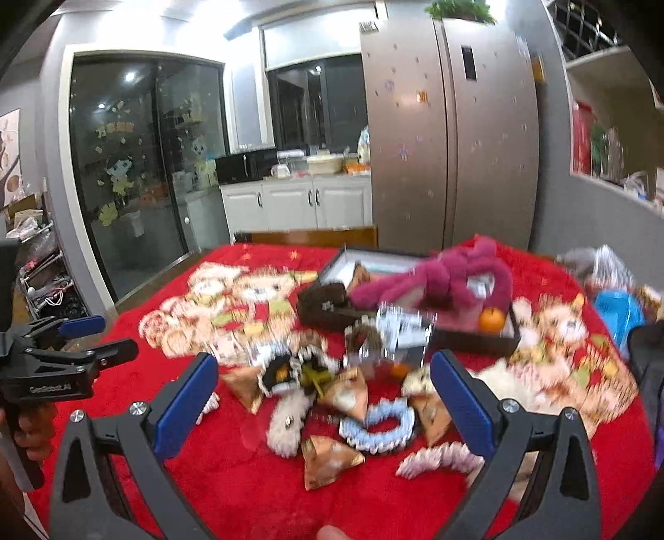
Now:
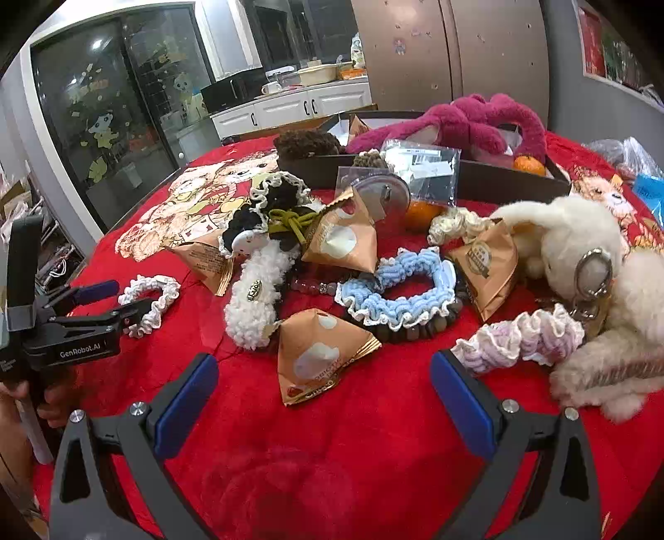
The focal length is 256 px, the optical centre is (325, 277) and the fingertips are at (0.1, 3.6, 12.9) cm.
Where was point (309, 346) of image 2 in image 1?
[327, 461]
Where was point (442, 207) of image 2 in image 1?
[414, 367]
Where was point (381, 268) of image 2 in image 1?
[368, 414]
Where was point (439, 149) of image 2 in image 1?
[420, 316]
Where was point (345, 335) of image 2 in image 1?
[345, 454]
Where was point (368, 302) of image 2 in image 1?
[359, 435]
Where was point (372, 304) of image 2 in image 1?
[361, 437]
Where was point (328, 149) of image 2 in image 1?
[336, 301]
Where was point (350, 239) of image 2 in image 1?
[352, 400]
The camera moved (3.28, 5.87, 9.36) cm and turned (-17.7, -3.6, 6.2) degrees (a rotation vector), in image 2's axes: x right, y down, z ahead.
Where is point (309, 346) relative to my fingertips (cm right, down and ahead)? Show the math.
Match in image 1: (327, 461)
Lens distortion: too large to triangulate
Depth ≈ 10.8 cm
Right of the camera = (x − centre x) × depth ÷ focal length = (309 − 325) × 10.8 ÷ 256 = -0.7 cm
Down from the camera = (y − centre y) × depth ÷ focal length = (346 − 277) × 10.8 ÷ 256 = 2.9 cm
Offset = (right, down, depth) − fingertips = (-0.7, 2.9, 10.8) − (0.1, 3.6, 12.9) = (-0.8, -0.7, -2.1) cm
Between the fingers? maybe
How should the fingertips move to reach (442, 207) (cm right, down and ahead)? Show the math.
Match in image 1: (414, 367)
Lens distortion: too large to triangulate
Depth ≈ 17.4 cm
Right of the camera ≈ 8.8 cm
Down from the camera ≈ -5.3 cm
Offset = (right, down, depth) − fingertips = (8.8, -5.3, 17.4) − (0.1, 3.6, 12.9) = (8.7, -8.9, 4.5) cm
Between the fingers? no
